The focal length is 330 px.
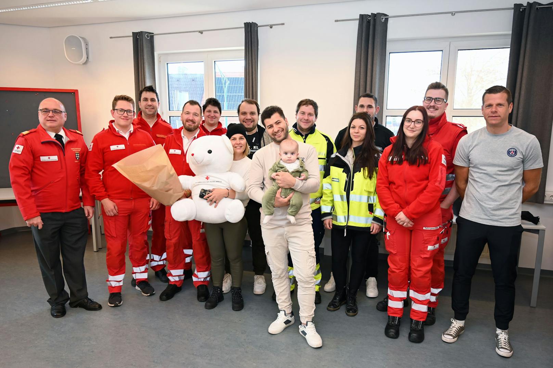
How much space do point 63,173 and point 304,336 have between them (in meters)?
2.20

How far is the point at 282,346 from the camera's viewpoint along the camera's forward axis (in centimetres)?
232

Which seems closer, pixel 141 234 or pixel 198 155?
pixel 198 155

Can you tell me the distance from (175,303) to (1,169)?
373 centimetres

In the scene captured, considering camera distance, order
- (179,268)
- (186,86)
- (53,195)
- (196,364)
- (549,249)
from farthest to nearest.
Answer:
(186,86)
(549,249)
(179,268)
(53,195)
(196,364)

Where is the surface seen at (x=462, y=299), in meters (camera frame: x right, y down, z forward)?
(1.35, 0.84, 2.42)

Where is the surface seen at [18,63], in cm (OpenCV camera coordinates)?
(-398, -186, 514)

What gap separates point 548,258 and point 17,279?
567cm

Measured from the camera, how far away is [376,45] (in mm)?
3994

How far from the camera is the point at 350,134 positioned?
8.58 feet

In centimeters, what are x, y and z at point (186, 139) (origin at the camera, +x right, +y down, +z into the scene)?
(-80, -39, 297)

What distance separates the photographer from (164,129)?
3.58 m

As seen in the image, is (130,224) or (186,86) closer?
(130,224)

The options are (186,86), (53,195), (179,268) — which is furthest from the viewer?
(186,86)

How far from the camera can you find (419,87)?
4328 millimetres

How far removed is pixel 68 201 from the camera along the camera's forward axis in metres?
2.61

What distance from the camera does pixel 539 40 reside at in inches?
136

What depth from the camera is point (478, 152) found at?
88.1 inches

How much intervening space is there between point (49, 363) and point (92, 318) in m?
0.54

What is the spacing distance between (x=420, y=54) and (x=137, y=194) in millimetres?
3773

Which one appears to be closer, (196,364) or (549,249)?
(196,364)

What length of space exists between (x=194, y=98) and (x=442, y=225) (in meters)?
4.12

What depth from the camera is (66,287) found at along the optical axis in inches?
129
